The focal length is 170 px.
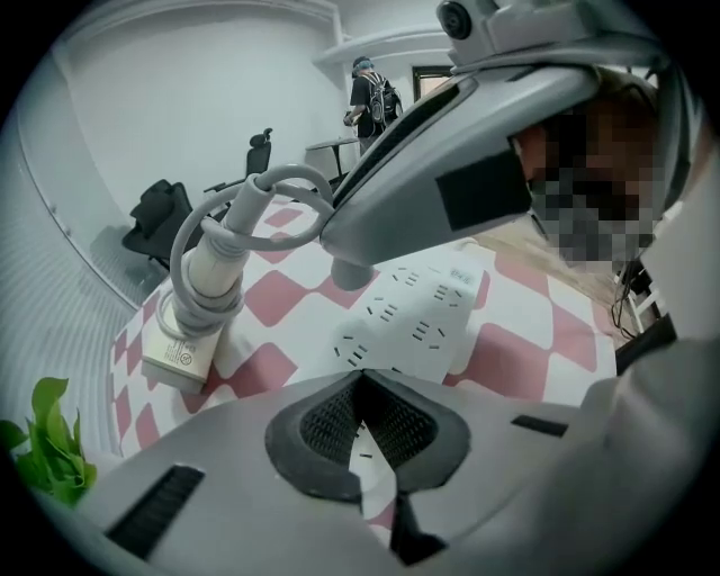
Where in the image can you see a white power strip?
[417, 316]

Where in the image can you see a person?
(371, 97)

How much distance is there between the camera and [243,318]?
0.596 ft

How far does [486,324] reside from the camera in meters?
0.147

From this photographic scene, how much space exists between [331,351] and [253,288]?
0.159 metres

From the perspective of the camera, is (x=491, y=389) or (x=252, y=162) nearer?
(x=491, y=389)

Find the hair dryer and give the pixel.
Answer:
(191, 321)

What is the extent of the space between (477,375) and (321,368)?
0.438 ft

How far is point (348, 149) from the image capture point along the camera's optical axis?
2.592m

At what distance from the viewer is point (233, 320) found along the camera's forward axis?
0.182 m

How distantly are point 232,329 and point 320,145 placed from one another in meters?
2.610

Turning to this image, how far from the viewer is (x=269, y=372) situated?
0.459 ft

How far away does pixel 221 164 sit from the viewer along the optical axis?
1281mm

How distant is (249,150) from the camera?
1379 millimetres

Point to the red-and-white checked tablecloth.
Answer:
(529, 327)

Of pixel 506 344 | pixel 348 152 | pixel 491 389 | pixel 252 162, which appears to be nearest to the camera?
pixel 491 389

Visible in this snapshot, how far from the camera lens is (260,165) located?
4.275 ft

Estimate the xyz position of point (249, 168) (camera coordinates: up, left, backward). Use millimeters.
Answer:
(1283, 1179, -1400)

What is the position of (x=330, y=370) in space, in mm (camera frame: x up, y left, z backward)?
(-59, 20, -110)

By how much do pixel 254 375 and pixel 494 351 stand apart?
0.763 feet

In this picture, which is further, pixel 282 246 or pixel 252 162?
pixel 252 162
